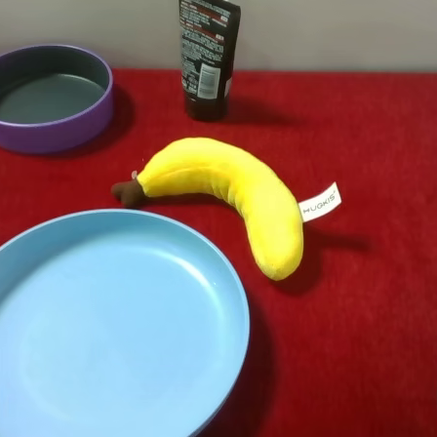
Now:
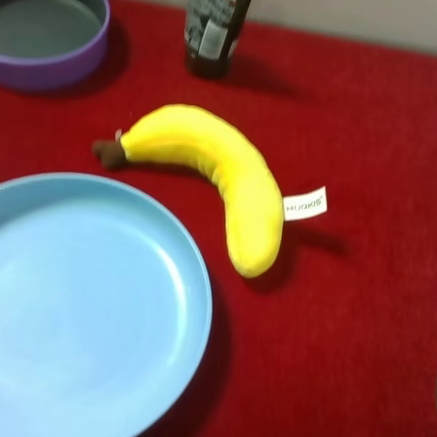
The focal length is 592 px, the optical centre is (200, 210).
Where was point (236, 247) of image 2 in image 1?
[261, 252]
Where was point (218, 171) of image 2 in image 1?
[233, 188]
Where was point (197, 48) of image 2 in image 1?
[195, 91]
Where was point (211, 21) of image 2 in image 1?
[204, 64]
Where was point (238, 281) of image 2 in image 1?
[269, 285]
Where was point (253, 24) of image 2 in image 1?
[243, 72]
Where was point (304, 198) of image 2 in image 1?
[318, 198]
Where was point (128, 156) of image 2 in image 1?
[146, 191]
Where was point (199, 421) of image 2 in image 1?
[254, 420]
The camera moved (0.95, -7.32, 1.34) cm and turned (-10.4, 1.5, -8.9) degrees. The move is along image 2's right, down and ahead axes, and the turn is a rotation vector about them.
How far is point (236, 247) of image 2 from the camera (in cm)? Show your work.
Same point in image 1: (261, 252)
Lens distortion: small
With the camera's turn undone = (261, 252) rotated by (10.4, -1.5, 8.9) degrees = (247, 152)
Shift in y = 152 - 247 = -95 px
Pixels from centre = 152 - 210 = -58 px
Depth = (focal length × move down - pixels from centre × move ahead) / shift = (592 × (-7.32) - (-58) × 1.34) / (-95) = (-4333.44 - (-77.72)) / (-95) = -4255.72 / (-95) = 44.8 cm
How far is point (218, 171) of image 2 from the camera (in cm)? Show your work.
Same point in image 1: (233, 188)
Lens distortion: small
With the camera's turn undone = (233, 188) rotated by (10.4, -1.5, 8.9) degrees = (230, 83)
Shift in y = 83 - 171 = -88 px
Pixels from centre = 83 - 210 = -127 px
Depth = (focal length × move down - pixels from centre × move ahead) / shift = (592 × (-7.32) - (-127) × 1.34) / (-88) = (-4333.44 - (-170.18)) / (-88) = -4163.26 / (-88) = 47.3 cm
